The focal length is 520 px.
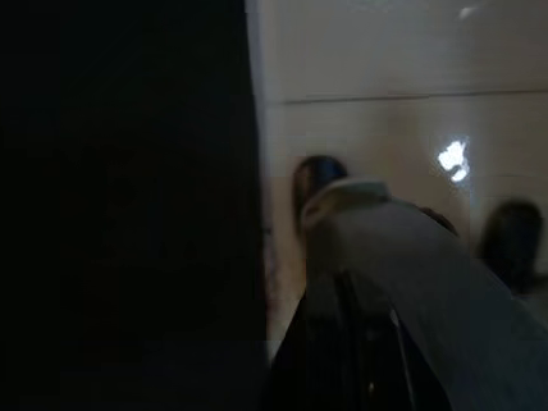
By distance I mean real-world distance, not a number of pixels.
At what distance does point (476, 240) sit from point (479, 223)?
0.83 inches

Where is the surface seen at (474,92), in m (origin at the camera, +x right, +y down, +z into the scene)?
(0.233, -0.131, 0.599)

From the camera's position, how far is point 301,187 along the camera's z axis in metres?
0.595

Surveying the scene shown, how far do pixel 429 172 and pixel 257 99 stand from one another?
217 mm

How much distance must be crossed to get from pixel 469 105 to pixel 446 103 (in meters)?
0.028

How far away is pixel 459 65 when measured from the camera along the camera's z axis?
59.5 centimetres

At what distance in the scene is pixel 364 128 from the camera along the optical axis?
602 millimetres

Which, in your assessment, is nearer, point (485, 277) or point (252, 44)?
point (485, 277)

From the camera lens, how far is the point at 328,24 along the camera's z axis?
583 millimetres

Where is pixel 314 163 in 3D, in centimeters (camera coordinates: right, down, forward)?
(4.7, -4.8, 60.1)

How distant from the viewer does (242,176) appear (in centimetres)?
57.6

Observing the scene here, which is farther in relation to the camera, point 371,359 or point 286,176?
point 286,176

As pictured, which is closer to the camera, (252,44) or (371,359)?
(371,359)

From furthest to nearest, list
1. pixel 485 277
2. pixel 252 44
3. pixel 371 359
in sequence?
1. pixel 252 44
2. pixel 485 277
3. pixel 371 359

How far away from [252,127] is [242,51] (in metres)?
0.079

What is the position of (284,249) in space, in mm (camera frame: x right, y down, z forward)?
(13, 50, 596)

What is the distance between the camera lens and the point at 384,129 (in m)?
0.603

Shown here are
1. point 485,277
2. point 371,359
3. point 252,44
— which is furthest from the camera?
point 252,44

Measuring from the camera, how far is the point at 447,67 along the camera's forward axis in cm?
59.5

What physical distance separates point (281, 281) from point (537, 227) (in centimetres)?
32.0

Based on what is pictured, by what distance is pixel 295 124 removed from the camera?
59.5 cm

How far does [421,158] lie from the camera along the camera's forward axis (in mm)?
608
